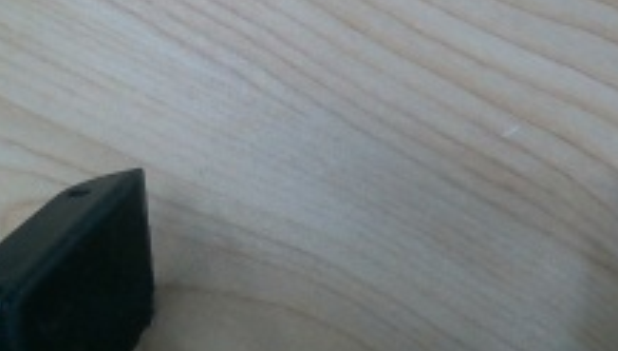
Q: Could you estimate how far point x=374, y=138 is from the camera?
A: Around 11.6 cm
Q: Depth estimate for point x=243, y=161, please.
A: Around 11.6 cm
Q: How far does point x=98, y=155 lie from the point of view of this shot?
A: Around 11.9 cm
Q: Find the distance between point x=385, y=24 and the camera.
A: Around 12.8 cm
